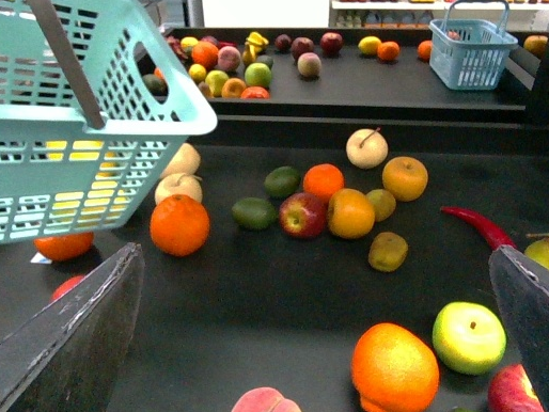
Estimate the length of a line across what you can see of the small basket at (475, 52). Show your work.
Physical span ~ 28.5 cm
Edge pixels: (432, 45), (517, 45)
Span in pixels = 517 - 432 = 85 px
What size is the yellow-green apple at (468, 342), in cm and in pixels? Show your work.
Physical span ~ 8.7 cm
Edge pixels: (463, 374), (475, 303)
Span in pixels = sqrt((475 - 463)**2 + (374 - 303)**2) = 72 px
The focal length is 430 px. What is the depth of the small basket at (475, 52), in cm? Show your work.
Distance = focal length * physical span / span in pixels = 430 * 28.5 / 85 = 144.2 cm
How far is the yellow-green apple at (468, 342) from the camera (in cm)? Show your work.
Distance = focal length * physical span / span in pixels = 430 * 8.7 / 72 = 52.0 cm
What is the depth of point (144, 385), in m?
0.518
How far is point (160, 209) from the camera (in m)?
0.687
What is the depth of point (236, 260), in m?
0.698
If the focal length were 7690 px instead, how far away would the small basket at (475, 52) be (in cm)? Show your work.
Distance = focal length * physical span / span in pixels = 7690 * 28.5 / 85 = 2578.4 cm
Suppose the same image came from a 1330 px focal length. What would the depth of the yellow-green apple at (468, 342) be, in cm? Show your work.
Distance = focal length * physical span / span in pixels = 1330 * 8.7 / 72 = 160.7 cm
